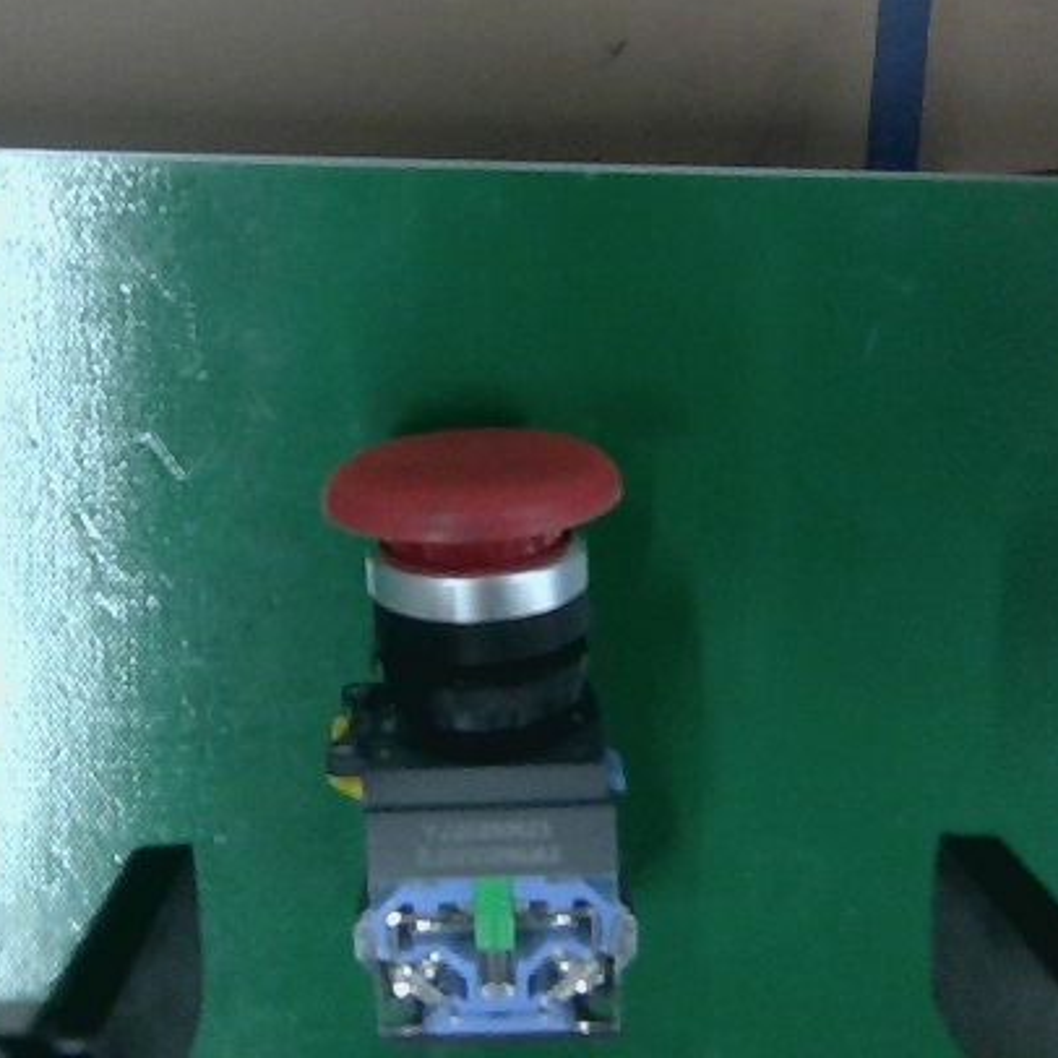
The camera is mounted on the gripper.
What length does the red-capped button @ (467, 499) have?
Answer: about 3.8 cm
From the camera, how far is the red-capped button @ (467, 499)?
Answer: about 15.2 cm
